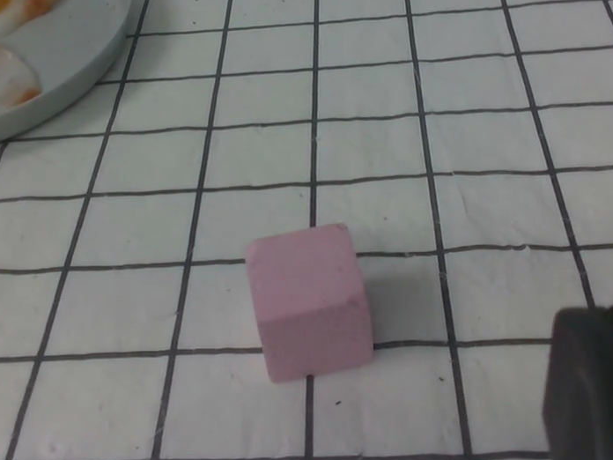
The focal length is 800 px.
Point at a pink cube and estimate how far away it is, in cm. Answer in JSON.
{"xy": [312, 300], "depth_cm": 24.3}
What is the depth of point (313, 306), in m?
0.24
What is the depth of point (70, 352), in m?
0.28
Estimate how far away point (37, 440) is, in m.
0.26
